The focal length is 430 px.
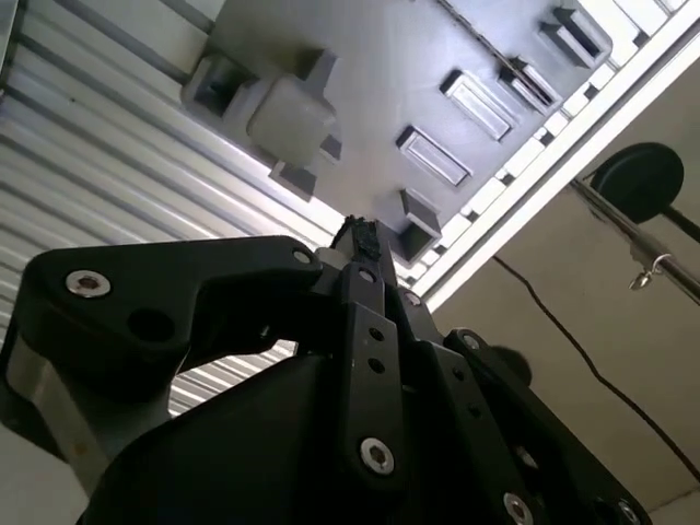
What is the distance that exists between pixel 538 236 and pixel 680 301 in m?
0.582

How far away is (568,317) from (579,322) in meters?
0.049

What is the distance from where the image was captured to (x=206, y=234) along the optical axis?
36.5cm

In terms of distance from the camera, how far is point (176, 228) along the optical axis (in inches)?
14.22

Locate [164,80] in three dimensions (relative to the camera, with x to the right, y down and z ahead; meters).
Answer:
(-0.128, -0.126, 0.299)

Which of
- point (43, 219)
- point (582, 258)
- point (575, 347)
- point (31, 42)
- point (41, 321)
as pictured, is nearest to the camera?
point (41, 321)

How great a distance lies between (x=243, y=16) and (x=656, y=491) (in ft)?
8.587

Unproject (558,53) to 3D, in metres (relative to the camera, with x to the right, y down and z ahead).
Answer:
(0.136, -0.135, 0.278)

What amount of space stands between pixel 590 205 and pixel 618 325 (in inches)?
42.24

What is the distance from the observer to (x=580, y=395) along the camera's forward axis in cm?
164.7

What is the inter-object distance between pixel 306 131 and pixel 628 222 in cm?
50.2

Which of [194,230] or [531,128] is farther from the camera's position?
[194,230]

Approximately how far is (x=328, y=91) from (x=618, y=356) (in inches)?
64.70

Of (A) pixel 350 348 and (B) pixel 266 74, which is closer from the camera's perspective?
(A) pixel 350 348

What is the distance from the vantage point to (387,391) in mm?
77

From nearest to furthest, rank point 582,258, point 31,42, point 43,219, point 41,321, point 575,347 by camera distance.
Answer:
point 41,321, point 31,42, point 43,219, point 582,258, point 575,347

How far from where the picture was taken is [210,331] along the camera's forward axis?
92mm

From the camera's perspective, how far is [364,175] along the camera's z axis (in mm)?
328

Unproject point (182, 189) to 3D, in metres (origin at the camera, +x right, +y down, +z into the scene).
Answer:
(-0.133, -0.057, 0.343)

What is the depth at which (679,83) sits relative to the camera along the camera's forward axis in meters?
1.012

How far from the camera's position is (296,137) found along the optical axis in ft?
0.574

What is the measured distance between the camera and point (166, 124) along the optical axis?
315 mm
